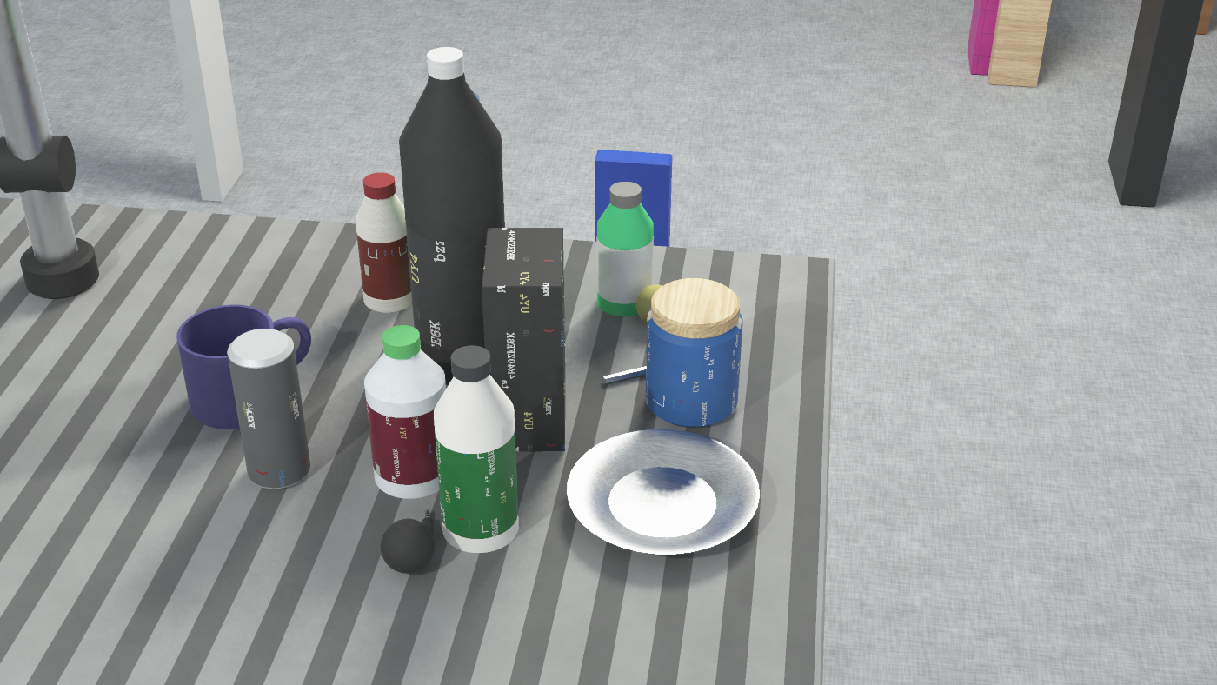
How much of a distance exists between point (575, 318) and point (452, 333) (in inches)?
6.57

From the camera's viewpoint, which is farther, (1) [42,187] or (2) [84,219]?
(2) [84,219]

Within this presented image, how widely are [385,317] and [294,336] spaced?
9.1 cm

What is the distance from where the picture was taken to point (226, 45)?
374.2cm

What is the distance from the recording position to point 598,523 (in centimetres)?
125.8

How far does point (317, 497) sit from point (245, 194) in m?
1.95

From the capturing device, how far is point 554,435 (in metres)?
1.34

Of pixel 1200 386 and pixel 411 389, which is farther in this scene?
pixel 1200 386

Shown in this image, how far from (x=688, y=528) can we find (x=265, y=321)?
43.0 cm

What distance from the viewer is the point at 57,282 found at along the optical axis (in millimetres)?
1538

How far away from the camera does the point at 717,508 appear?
4.223 feet

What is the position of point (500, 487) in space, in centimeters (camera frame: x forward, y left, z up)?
(121.9, 8.5, -11.4)

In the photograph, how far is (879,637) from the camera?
213.6 cm

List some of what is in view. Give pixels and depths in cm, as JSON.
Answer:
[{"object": "can", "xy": [269, 408], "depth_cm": 126.0}]

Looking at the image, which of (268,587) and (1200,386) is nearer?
(268,587)

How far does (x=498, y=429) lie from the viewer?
3.896 feet

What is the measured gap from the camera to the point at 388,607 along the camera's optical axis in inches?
47.19

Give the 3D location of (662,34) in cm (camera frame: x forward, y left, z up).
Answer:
(380.5, -13.3, 75.6)
